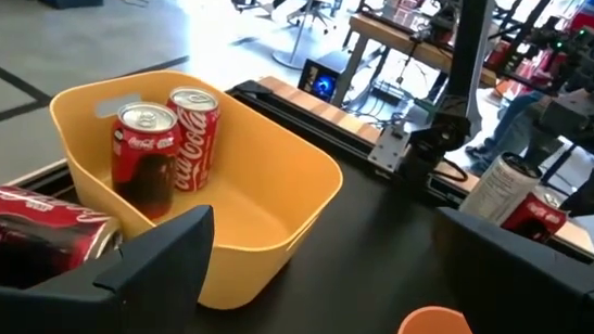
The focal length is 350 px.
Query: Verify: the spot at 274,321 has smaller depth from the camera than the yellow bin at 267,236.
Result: yes
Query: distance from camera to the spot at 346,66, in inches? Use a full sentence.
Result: The distance from the camera to the spot at 346,66 is 78.3 in.
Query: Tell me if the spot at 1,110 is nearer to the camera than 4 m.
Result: yes
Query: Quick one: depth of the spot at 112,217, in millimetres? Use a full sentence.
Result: The spot at 112,217 appears at a camera distance of 317 mm.
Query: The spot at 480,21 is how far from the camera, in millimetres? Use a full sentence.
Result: The spot at 480,21 appears at a camera distance of 492 mm.
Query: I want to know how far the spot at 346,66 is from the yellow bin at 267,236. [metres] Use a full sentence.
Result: The distance of the spot at 346,66 from the yellow bin at 267,236 is about 1.718 m.
